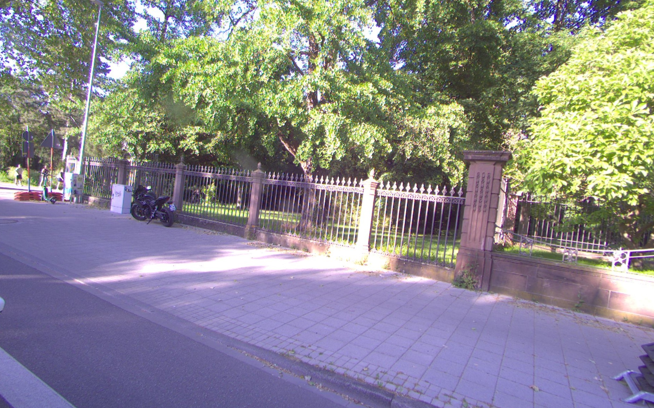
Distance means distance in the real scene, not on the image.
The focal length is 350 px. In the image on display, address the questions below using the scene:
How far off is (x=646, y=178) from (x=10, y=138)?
10223 cm

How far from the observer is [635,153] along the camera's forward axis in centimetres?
469

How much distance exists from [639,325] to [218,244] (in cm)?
878

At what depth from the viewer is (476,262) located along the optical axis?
6.90 m

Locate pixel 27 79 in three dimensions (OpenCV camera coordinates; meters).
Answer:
(-15.54, -6.23, 18.26)

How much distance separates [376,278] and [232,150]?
75.7 ft

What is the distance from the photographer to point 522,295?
6602mm

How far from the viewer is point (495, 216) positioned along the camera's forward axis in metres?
6.86

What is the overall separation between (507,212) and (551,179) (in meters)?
8.83

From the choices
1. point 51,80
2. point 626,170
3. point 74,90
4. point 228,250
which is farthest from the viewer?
point 51,80

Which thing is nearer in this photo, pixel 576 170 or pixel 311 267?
pixel 576 170

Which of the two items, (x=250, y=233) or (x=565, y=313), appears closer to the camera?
(x=565, y=313)

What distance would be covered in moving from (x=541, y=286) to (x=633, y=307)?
4.38 feet

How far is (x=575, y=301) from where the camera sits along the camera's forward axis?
20.3 feet

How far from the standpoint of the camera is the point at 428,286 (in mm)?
6846

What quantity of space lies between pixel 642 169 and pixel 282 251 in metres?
7.16

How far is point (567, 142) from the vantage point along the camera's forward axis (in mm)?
5276

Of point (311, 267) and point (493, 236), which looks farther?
point (311, 267)

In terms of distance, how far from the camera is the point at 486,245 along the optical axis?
6.91 m

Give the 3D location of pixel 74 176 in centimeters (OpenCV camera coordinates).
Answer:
(-1087, -114, 1506)

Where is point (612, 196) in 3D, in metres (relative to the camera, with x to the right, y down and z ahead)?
(4.06, -0.11, 4.91)

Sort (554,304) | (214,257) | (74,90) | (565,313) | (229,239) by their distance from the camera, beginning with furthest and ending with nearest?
(74,90)
(229,239)
(214,257)
(554,304)
(565,313)

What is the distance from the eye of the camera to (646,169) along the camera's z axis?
15.3ft
